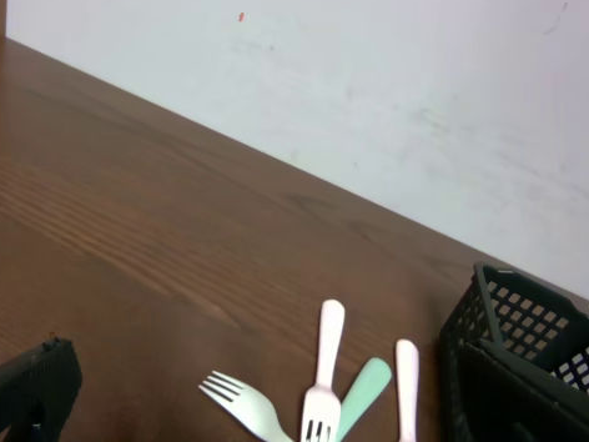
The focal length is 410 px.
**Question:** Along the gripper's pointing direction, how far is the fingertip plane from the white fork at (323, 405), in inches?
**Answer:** 5.4 in

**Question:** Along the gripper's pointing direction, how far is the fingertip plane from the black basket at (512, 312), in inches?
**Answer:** 9.1 in

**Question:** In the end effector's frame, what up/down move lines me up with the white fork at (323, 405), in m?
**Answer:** down 0.185 m

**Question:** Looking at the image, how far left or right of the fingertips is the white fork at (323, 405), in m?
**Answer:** right 0.045 m

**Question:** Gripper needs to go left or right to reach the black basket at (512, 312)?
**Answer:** right

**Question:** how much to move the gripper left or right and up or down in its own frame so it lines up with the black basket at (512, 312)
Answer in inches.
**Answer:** right 9.2 in and down 6.9 in

